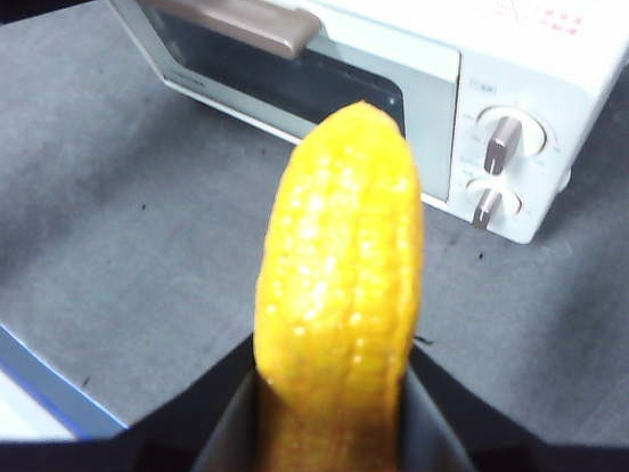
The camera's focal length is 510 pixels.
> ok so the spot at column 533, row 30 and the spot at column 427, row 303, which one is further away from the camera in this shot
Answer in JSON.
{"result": "spot at column 427, row 303"}
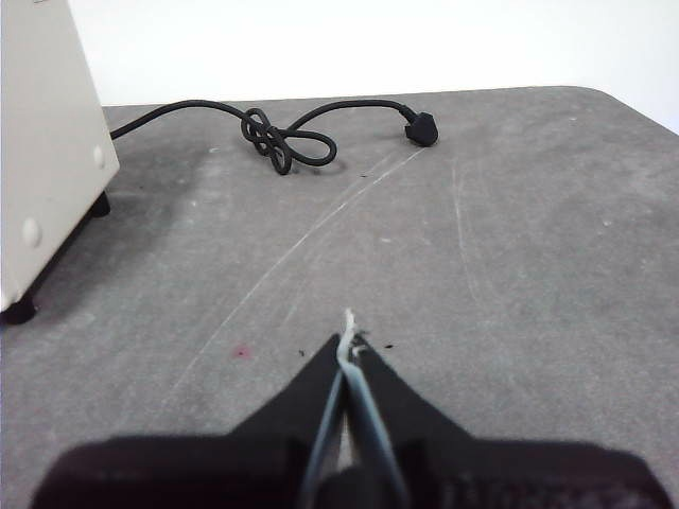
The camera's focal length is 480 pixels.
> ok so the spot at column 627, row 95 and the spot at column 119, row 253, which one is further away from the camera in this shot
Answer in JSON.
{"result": "spot at column 627, row 95"}
